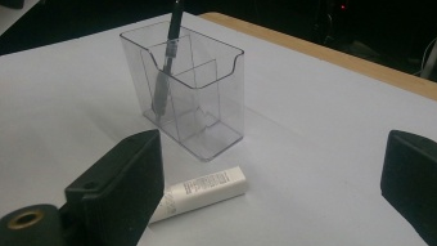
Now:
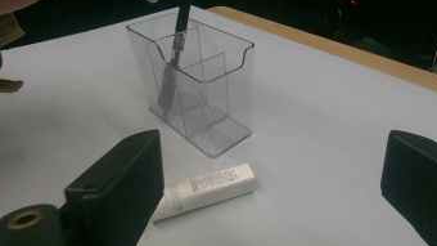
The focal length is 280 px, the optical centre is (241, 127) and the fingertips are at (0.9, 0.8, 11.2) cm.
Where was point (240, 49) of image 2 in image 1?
[231, 56]
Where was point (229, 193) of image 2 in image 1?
[221, 196]
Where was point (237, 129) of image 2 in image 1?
[228, 133]
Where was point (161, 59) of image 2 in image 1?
[154, 66]
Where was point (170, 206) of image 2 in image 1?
[164, 208]
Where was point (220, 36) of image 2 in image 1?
[211, 44]
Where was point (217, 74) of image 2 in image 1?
[209, 80]
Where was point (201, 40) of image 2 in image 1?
[192, 47]
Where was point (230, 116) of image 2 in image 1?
[222, 121]
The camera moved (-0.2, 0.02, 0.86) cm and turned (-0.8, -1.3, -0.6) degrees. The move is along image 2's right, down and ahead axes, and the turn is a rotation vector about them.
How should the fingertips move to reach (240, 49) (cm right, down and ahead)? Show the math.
In image 1: (231, 56)
Lens distortion: small
Corrected for the turn = (231, 56) rotated by (0.8, 1.3, 0.6) degrees = (238, 52)
Disparity in y = 52 - 49 = 3 px, too small to triangulate
Estimated depth: about 25.8 cm
Right of the camera = (x - centre x) * depth / focal length = (240 - 241) * 25.8 / 280 = -0.1 cm
Down from the camera = (y - centre y) * depth / focal length = (49 - 127) * 25.8 / 280 = -7.2 cm
Offset = (right, down, depth) - fingertips = (-0.1, -7.2, 25.8) - (0.9, 0.8, 11.2) = (-1.0, -8.0, 14.6) cm
Between the fingers? no
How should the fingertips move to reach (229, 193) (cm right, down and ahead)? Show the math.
In image 1: (221, 196)
Lens distortion: small
Corrected for the turn = (221, 196) rotated by (0.8, 1.3, 0.6) degrees = (227, 192)
Disparity in x = 227 - 229 = -2 px, too small to triangulate
Estimated depth: about 23.1 cm
Right of the camera = (x - centre x) * depth / focal length = (229 - 241) * 23.1 / 280 = -1.0 cm
Down from the camera = (y - centre y) * depth / focal length = (193 - 127) * 23.1 / 280 = 5.4 cm
Offset = (right, down, depth) - fingertips = (-1.0, 5.4, 23.1) - (0.9, 0.8, 11.2) = (-1.9, 4.6, 11.9) cm
Between the fingers? no
